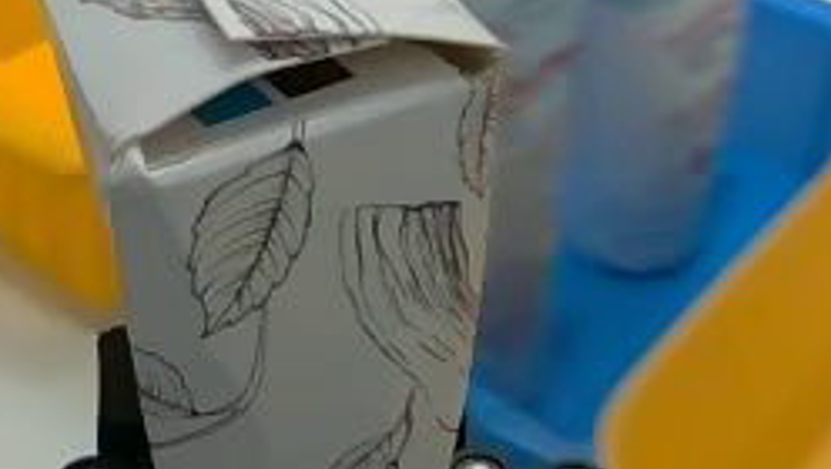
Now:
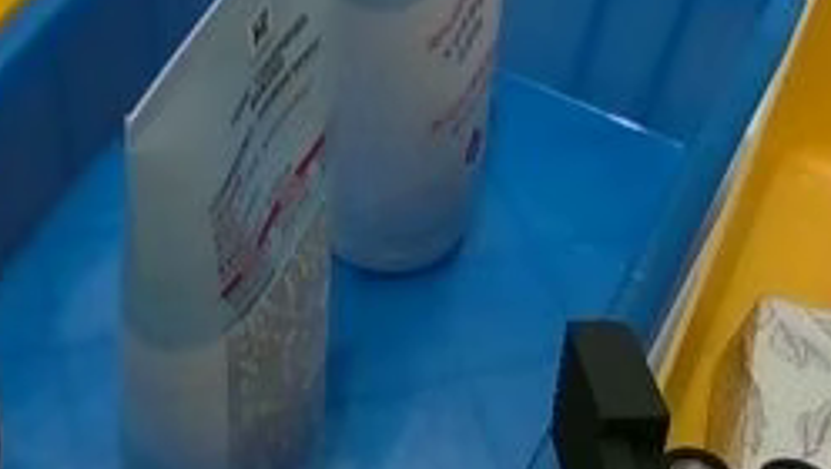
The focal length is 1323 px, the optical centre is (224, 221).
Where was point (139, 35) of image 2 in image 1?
hidden
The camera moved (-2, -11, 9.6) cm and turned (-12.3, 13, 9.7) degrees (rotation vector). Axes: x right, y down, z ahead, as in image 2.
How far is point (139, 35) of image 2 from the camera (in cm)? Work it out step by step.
In image 1: hidden, so can't triangulate
Depth by eye ≈ 39.1 cm
